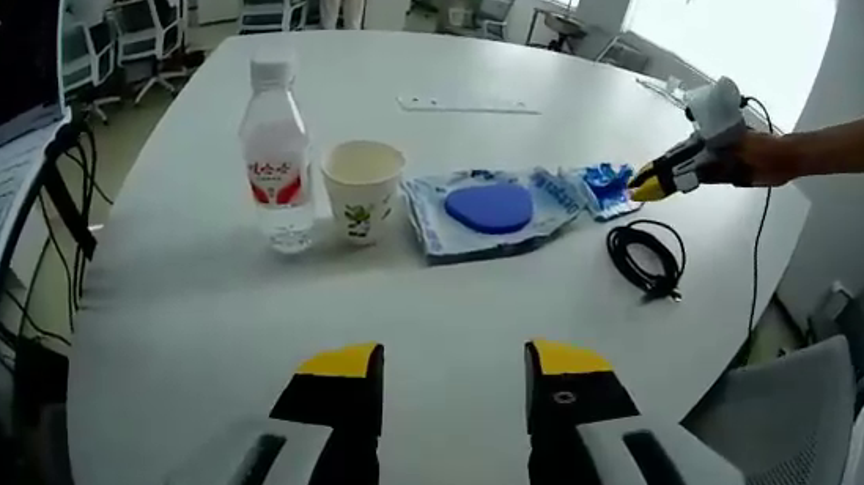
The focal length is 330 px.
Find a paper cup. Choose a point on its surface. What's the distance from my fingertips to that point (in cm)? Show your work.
Where the fingertips would meet: pixel (448, 327), depth ≈ 12.4 cm
Paper cup: pixel (361, 188), depth ≈ 25.4 cm
Forward = object depth - fingertip depth = 25.4 - 12.4 = 13.0 cm
Right of the fingertips ≈ -7.1 cm
Down from the fingertips ≈ -5.9 cm
Distance = √(forward² + right² + down²) = √(13.0² + (-7.1)² + (-5.9)²) = 15.9 cm
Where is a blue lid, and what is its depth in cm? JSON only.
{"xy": [488, 205], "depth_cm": 36.8}
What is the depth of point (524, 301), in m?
0.29
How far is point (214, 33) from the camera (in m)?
3.12
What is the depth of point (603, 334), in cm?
27.4
